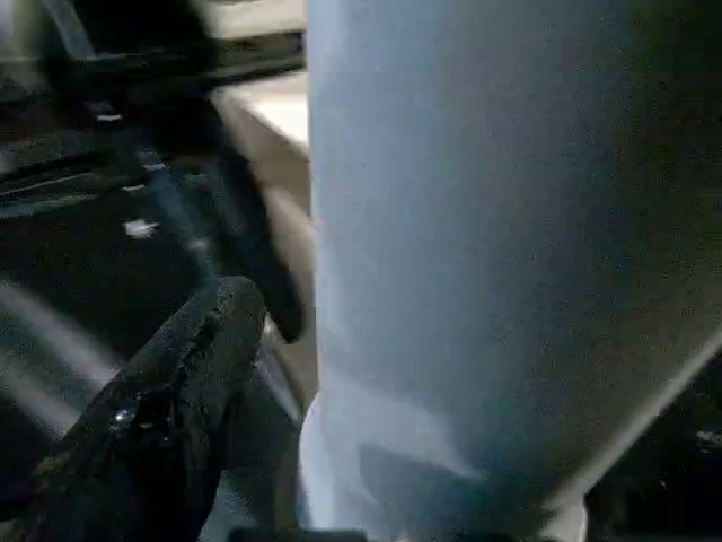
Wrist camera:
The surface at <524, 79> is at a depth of 4.0cm.
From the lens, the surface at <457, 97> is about 4.2cm away.
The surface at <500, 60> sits 3.9cm from the camera.
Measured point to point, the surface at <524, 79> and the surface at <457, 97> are 0.6cm apart.
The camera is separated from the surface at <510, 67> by 3.9cm.
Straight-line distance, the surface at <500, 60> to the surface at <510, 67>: 0.1cm.
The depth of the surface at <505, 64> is 3.9cm.
